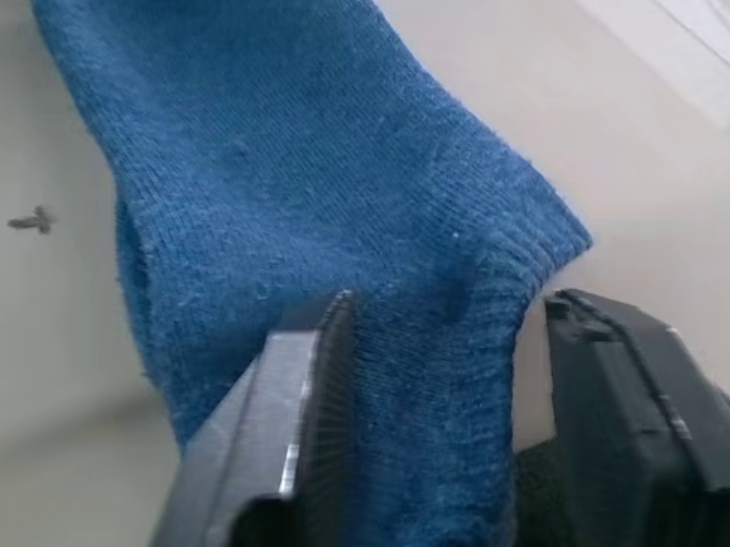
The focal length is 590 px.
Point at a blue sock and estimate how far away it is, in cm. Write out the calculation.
Pixel: (293, 162)
Endpoints: (144, 358), (432, 78)
Size in pixels = sqrt((432 - 144)**2 + (358 - 78)**2) = 402 px
Physical size ~ 8.1 cm
Distance from the camera = focal length * physical size / size in pixels = 590 * 8.1 / 402 = 11.9 cm
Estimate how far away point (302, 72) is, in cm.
13.3
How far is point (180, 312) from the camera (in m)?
0.09
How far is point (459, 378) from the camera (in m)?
0.10
